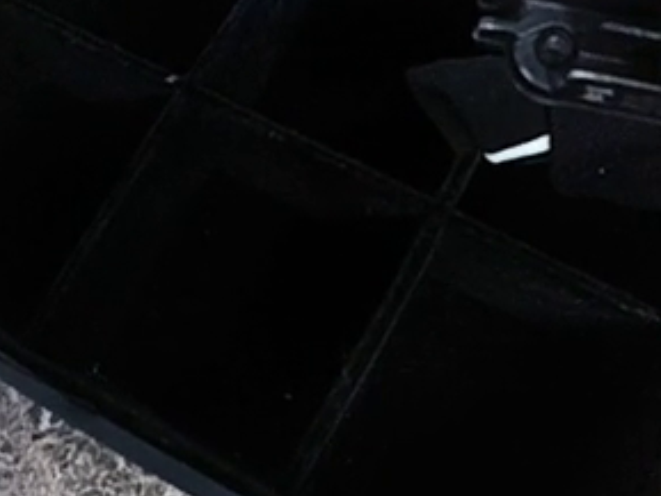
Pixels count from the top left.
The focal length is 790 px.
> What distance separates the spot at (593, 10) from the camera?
0.087m
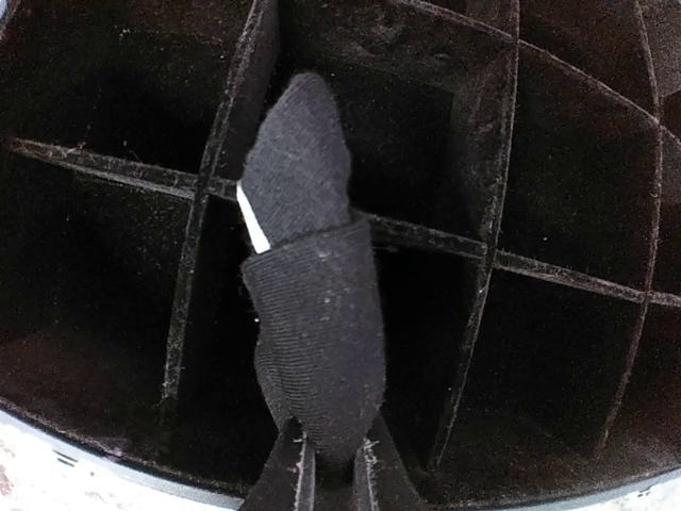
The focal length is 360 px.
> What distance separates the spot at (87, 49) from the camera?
0.124m
